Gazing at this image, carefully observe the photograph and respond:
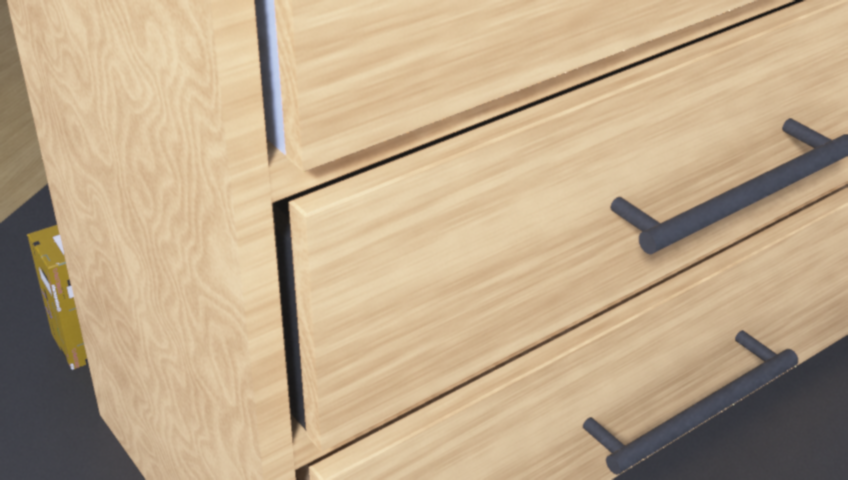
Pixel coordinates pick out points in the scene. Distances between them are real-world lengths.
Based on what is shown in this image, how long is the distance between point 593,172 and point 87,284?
0.295 m

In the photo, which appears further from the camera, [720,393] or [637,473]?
[637,473]

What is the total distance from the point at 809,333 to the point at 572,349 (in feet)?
0.773

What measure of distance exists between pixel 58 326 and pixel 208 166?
384 millimetres

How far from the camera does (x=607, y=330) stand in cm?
59.6

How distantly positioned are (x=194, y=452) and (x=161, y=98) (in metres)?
0.217

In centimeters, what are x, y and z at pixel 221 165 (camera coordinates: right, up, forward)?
(-7.2, 2.6, 41.5)

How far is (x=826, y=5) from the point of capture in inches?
22.44

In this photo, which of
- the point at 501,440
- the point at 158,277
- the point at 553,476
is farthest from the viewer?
the point at 553,476

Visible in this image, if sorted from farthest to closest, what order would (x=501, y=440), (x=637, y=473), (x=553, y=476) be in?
1. (x=637, y=473)
2. (x=553, y=476)
3. (x=501, y=440)

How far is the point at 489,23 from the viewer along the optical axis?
0.435m

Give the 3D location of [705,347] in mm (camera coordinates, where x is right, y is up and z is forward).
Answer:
(161, -62, 669)

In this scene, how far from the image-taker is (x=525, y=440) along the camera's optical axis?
0.600 meters

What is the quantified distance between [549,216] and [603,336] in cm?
10.5

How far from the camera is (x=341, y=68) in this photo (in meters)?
0.402

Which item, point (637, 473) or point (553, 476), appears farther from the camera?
point (637, 473)

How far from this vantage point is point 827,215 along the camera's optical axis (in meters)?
0.679

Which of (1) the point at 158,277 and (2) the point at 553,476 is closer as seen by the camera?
(1) the point at 158,277

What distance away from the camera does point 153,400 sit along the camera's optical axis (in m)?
0.617

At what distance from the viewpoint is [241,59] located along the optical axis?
1.278 ft

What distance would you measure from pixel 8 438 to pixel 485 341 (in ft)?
1.157

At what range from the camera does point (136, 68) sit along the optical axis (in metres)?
0.452

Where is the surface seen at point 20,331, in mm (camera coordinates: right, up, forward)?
(-278, -63, 806)
